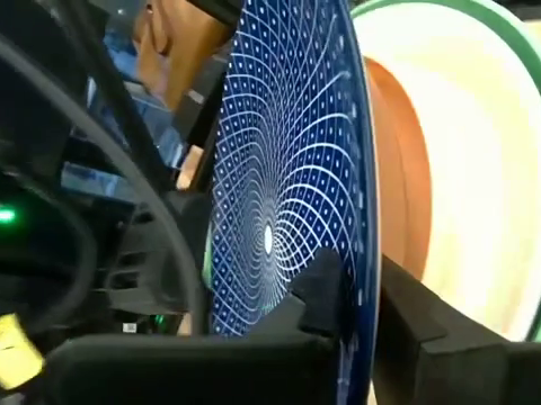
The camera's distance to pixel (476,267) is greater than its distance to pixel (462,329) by 8.1 centimeters.
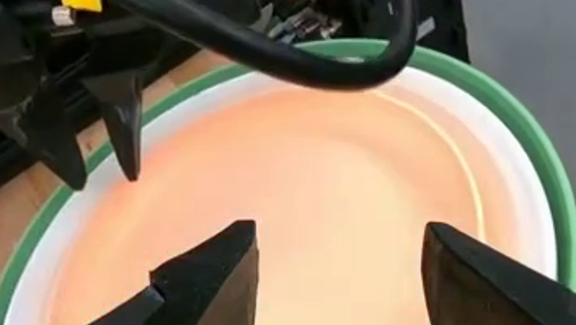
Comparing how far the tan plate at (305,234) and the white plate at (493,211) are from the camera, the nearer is the white plate.
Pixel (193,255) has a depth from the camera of 8.8 centimeters.
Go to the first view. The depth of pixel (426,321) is 6.2 centimeters.
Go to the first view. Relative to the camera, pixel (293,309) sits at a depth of 6.9 centimeters.
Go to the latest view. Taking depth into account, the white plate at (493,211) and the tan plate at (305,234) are 8.7 centimeters apart.
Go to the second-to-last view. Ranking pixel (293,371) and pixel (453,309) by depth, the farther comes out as pixel (453,309).
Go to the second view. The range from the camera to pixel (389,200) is 23.8 centimeters.
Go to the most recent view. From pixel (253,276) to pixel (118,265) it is 18.0 centimeters.
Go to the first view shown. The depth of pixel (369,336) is 7.2 centimeters.
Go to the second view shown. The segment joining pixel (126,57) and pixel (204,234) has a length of 10.2 centimeters.
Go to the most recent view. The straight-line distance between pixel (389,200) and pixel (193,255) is 16.2 centimeters.
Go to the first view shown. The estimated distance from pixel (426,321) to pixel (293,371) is 3.7 centimeters.
